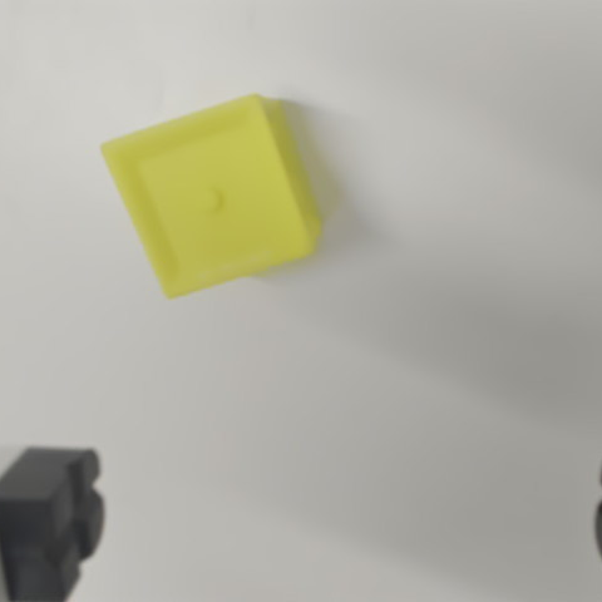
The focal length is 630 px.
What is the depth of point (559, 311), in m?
0.27
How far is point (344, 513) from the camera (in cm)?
30.2
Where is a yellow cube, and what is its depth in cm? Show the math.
Location: (211, 181)
Opposite edges: (188, 116), (241, 275)
Size in the image = sqrt((241 - 188)^2 + (275 - 116)^2) = 168 px
True size: about 5.4 cm
Depth = focal length * true size / size in the image = 630 * 5.4 / 168 = 20.2 cm
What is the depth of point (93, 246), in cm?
27.0
